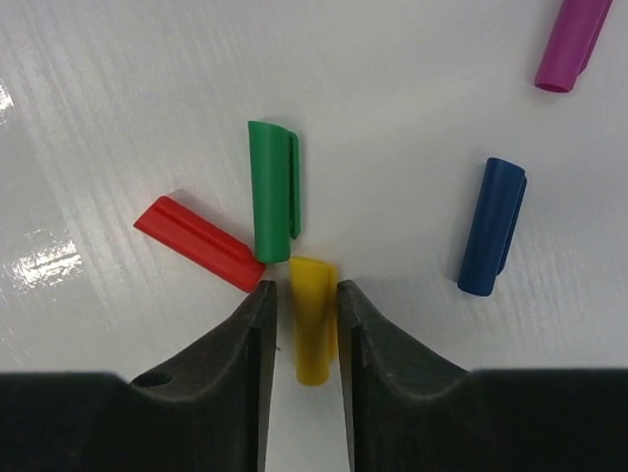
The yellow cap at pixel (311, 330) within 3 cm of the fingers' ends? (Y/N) Y
